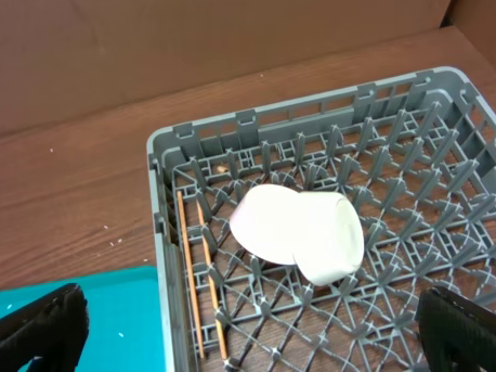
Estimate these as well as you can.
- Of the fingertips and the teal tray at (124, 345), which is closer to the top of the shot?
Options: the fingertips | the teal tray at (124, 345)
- the fingertips
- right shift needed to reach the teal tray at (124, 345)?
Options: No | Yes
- No
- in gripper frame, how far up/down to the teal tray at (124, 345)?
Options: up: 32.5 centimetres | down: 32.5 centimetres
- down: 32.5 centimetres
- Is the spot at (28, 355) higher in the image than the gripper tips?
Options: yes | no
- no
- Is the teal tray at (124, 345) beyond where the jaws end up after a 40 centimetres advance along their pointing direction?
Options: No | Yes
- No
